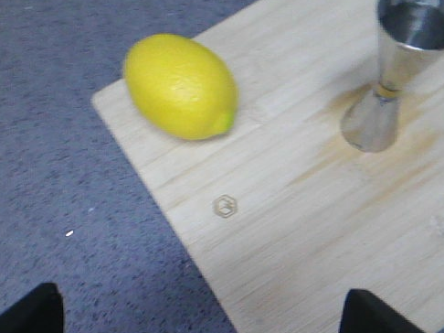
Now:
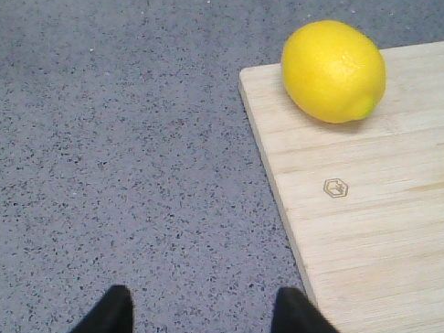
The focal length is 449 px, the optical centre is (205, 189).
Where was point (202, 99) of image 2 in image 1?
[66, 138]
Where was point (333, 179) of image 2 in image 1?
[221, 197]
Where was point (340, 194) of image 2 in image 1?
[230, 212]
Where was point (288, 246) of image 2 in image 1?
[200, 275]
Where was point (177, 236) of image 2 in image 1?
[95, 304]
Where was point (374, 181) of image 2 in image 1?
[257, 185]
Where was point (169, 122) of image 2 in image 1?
[43, 178]
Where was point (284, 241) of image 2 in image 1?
[196, 271]
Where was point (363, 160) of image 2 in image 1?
[242, 165]
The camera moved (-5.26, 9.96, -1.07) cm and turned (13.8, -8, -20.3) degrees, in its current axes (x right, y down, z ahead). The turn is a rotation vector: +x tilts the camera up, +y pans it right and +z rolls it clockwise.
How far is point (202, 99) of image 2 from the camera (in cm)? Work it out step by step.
In image 1: (66, 138)
Lens distortion: small
Corrected for the turn = (66, 138) rotated by (-13.8, 8, 20.3) degrees = (139, 212)
Shift in y = 212 − 99 = 113 px
Pixels from centre = 212 − 189 = 23 px
Depth = (focal length × move down − pixels from centre × move ahead) / shift = (449 × 9.96 − 23 × (-1.07)) / 113 = (4472.04 − (-24.61)) / 113 = 4496.65 / 113 = 39.8 cm
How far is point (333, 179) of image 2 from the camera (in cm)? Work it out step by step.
In image 1: (221, 197)
Lens distortion: small
Corrected for the turn = (221, 197) rotated by (-13.8, 8, 20.3) degrees = (261, 323)
Shift in y = 323 − 179 = 144 px
Pixels from centre = 323 − 189 = 134 px
Depth = (focal length × move down − pixels from centre × move ahead) / shift = (449 × 9.96 − 134 × (-1.07)) / 144 = (4472.04 − (-143.38)) / 144 = 4615.42 / 144 = 32.1 cm
